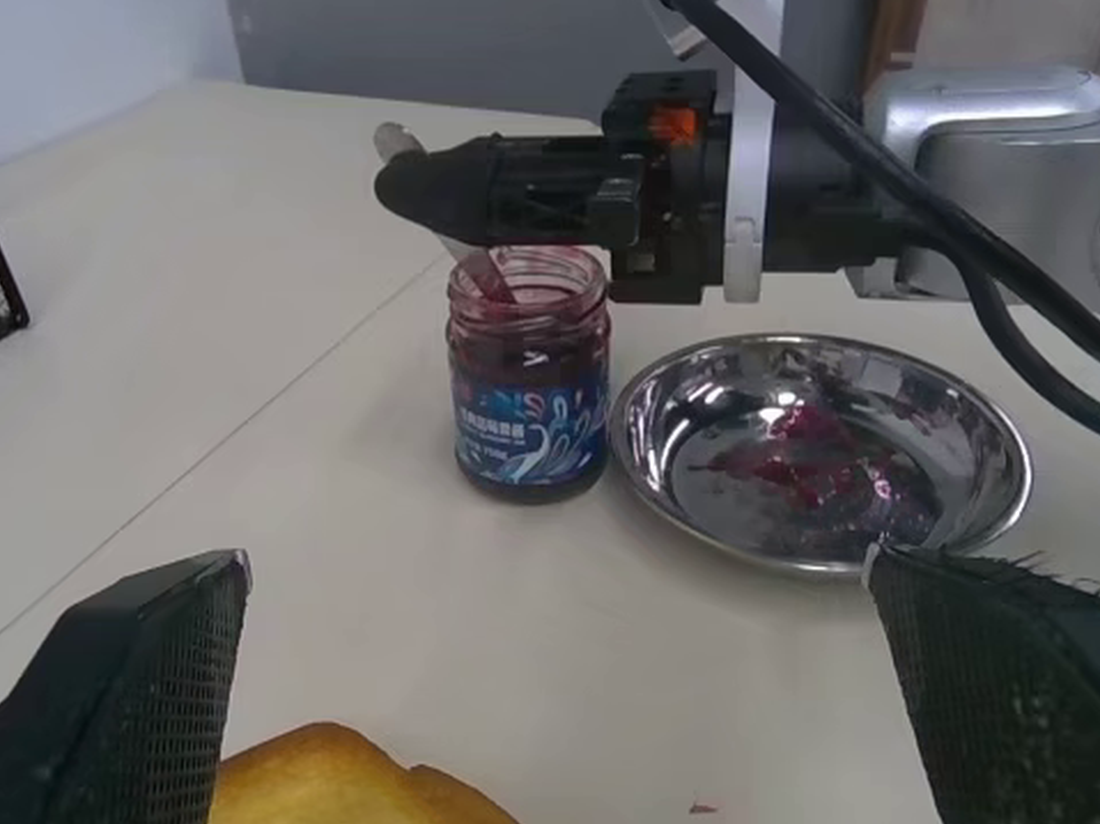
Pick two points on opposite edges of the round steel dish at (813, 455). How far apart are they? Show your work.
Real span: about 13.7 cm
Edges: (614, 455), (1029, 455)
Span in the image = 1029 - 614 = 415 px
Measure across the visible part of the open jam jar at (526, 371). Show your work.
Real span: about 5.4 cm
Edges: (451, 371), (609, 371)
Span in the image = 609 - 451 = 158 px
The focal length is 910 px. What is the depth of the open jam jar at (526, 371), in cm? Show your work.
Distance from the camera = focal length * real span / span in the image = 910 * 5.4 / 158 = 31.1 cm
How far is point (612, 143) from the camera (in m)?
0.251
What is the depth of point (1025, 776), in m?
0.073
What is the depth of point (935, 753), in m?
0.089
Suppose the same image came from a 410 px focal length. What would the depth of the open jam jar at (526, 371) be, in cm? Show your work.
Distance from the camera = focal length * real span / span in the image = 410 * 5.4 / 158 = 14.0 cm
